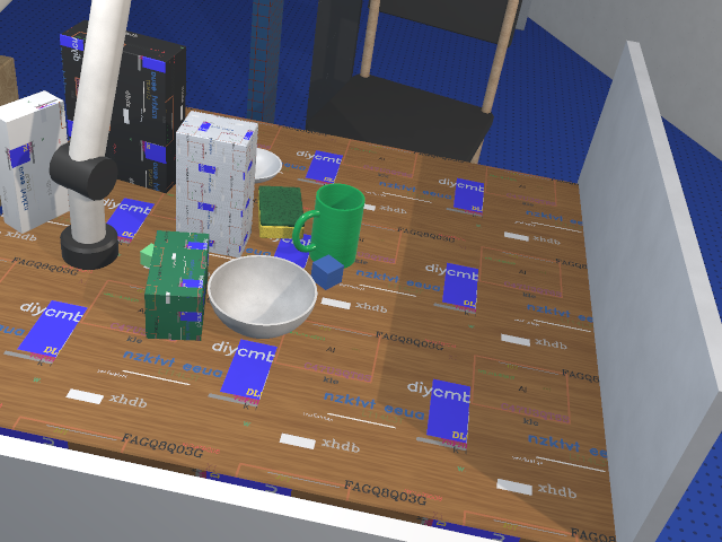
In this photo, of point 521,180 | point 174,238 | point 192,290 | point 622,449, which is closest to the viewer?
point 622,449

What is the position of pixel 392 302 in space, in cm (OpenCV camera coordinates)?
(4.2, 4.2, 114.2)

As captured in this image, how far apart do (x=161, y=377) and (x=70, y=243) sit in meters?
0.246

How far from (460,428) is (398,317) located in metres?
0.196

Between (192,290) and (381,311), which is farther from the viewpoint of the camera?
(381,311)

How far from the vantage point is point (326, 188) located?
1164 millimetres

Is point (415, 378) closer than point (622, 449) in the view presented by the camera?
No

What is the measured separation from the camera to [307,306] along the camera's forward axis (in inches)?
42.05

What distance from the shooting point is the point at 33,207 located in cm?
114.3

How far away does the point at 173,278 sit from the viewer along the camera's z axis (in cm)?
100.7

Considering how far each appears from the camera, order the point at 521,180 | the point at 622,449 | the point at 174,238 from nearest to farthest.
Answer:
the point at 622,449, the point at 174,238, the point at 521,180

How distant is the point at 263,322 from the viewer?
3.508 feet

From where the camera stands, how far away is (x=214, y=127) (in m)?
1.086

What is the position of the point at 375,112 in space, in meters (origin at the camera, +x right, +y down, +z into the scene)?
(0.039, -0.440, 2.326)

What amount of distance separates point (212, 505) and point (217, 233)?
0.500m

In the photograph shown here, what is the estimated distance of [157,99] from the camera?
1177 millimetres

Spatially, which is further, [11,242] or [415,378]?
[11,242]

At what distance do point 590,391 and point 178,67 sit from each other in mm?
713

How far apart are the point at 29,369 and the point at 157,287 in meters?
0.170

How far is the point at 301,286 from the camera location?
1.091 m

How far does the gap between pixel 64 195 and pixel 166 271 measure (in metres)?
0.269

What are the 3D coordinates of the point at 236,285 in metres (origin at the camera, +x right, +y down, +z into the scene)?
(-0.163, 0.018, 1.093)

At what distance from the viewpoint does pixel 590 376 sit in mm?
1078
